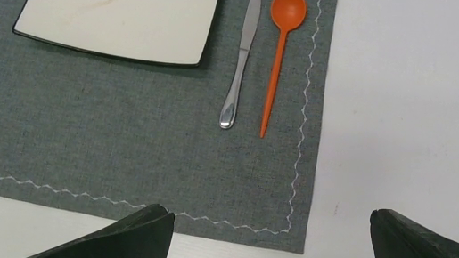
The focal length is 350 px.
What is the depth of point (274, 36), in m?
0.416
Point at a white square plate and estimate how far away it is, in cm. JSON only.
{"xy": [127, 5], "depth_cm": 40.7}
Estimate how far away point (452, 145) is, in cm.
40.5
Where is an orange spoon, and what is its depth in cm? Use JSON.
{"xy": [280, 49], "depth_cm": 40.9}
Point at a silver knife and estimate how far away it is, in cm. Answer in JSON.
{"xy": [241, 59], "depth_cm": 41.0}
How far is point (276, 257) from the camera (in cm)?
38.2
